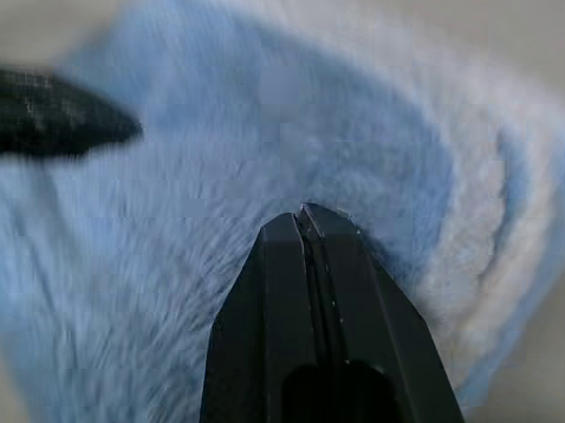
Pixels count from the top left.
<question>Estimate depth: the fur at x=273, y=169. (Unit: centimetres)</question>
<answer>About 10.0 centimetres.</answer>
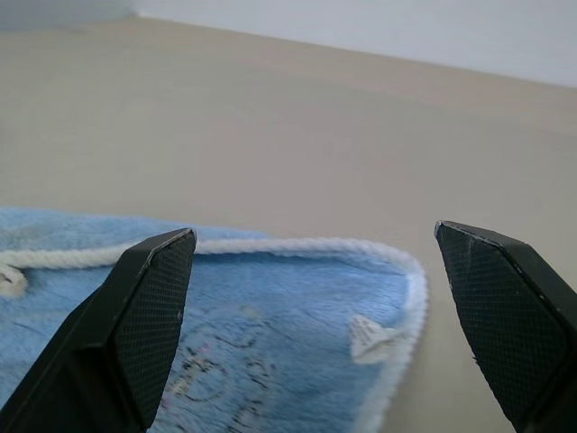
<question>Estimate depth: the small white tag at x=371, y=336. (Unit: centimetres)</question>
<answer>About 14.2 centimetres.</answer>
